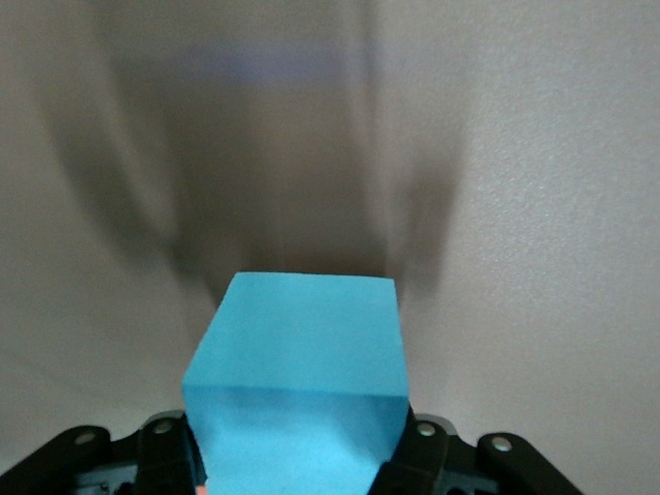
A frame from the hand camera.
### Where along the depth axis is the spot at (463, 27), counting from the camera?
0.114 m

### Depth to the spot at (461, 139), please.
0.129 m

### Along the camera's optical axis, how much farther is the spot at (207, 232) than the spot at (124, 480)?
0.059 m

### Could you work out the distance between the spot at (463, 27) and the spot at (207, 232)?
0.115 m

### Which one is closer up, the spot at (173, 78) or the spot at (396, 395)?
the spot at (396, 395)

